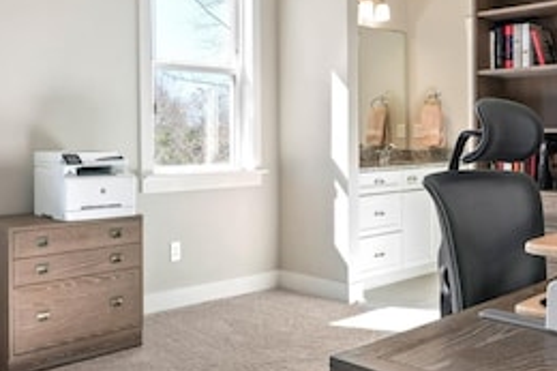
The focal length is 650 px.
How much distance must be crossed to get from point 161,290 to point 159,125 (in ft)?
3.38

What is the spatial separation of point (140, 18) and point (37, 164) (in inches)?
45.4

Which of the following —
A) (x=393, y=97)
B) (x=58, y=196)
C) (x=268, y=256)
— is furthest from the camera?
(x=393, y=97)

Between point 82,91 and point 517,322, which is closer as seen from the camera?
point 517,322

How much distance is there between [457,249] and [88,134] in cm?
246

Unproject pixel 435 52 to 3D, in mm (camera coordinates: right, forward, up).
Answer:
(1341, 5963, 1189)

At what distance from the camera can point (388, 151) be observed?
213 inches

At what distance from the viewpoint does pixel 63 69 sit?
3.46 m

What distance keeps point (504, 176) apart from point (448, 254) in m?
0.36

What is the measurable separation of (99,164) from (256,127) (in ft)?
5.36

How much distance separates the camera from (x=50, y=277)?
3004 millimetres

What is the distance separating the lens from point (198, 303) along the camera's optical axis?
4.26m

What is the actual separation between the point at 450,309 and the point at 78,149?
2.38m

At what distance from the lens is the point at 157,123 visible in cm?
407

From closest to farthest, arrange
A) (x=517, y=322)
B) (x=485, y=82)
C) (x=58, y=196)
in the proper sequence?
(x=517, y=322), (x=58, y=196), (x=485, y=82)

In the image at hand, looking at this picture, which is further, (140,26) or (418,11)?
(418,11)

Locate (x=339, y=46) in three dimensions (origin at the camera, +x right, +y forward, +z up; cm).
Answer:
(38, 438, 93)

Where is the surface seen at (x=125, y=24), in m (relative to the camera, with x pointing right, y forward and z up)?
(-0.93, 3.76, 0.97)

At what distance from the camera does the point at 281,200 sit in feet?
15.8

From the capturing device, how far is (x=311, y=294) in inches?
183

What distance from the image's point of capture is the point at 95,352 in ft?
10.6

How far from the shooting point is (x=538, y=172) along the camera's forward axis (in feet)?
11.7
